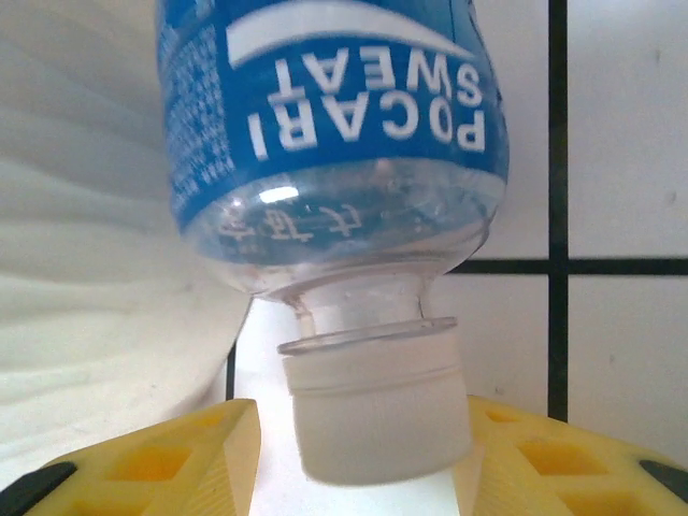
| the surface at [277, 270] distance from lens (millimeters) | 65 |
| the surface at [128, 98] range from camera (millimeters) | 95 |
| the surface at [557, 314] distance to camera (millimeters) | 93 |
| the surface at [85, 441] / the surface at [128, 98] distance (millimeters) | 89 |
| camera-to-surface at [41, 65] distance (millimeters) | 79 |
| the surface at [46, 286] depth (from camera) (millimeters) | 84 |
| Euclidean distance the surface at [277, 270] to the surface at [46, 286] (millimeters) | 52 |
